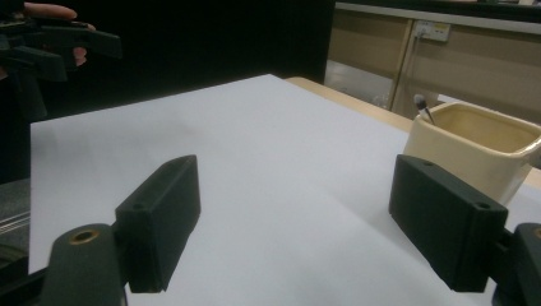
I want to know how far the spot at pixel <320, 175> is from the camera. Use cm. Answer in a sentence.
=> The distance from the camera to the spot at pixel <320, 175> is 35.7 cm.
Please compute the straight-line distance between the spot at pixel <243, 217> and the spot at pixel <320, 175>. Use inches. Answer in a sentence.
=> As the crow flies, the spot at pixel <243, 217> to the spot at pixel <320, 175> is 4.7 in.
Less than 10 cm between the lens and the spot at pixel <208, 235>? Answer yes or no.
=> no
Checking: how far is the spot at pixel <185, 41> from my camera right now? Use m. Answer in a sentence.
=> The spot at pixel <185, 41> sits 1.008 m from the camera.
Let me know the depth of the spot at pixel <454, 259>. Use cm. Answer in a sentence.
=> The distance from the camera to the spot at pixel <454, 259> is 7.0 cm.
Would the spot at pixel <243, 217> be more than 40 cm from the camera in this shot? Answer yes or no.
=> no
